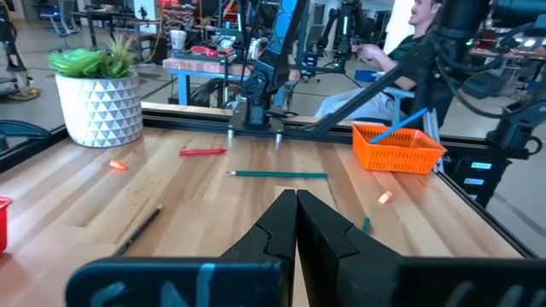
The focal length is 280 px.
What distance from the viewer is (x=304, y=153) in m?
0.56

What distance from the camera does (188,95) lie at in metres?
1.66

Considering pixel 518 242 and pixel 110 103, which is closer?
pixel 518 242

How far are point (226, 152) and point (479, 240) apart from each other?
1.384 ft

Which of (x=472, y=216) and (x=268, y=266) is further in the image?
(x=472, y=216)

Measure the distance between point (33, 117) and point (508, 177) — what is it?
4344 mm

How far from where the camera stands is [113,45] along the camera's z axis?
1.675 feet

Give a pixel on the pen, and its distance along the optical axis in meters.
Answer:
(411, 120), 0.605 meters

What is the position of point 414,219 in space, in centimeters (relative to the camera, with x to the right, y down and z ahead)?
(20.0, 9.1, 39.4)

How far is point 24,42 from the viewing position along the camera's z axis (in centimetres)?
430.3

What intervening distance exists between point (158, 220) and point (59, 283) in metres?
0.11

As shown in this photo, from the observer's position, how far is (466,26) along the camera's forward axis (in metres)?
0.48

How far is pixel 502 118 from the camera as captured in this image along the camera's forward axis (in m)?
0.64

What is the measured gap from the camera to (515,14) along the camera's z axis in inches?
15.10

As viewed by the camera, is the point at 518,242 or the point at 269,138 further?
the point at 269,138

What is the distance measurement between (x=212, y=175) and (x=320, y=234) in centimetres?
40.1

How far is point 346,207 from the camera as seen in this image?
1.329 ft

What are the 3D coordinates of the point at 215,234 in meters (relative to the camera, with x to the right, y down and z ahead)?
(-0.072, 0.094, 0.333)
